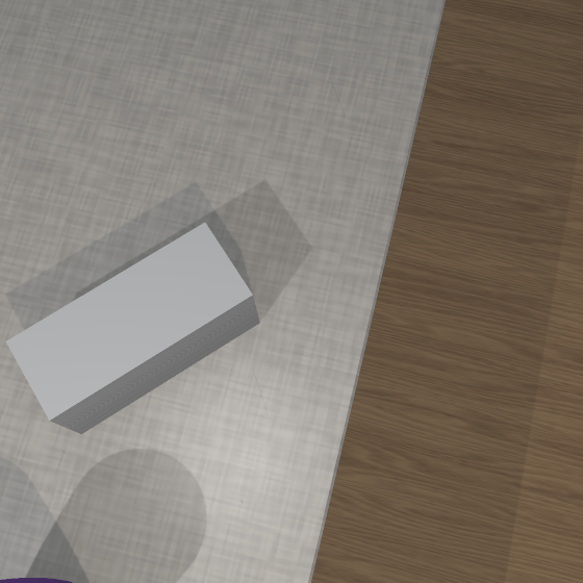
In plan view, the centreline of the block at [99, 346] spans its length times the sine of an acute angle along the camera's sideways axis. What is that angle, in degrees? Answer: 62°.
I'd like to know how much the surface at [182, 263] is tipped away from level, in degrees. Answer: 0°.
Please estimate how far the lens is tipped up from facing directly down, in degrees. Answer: 17°.
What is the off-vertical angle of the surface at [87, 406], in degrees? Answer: 0°.
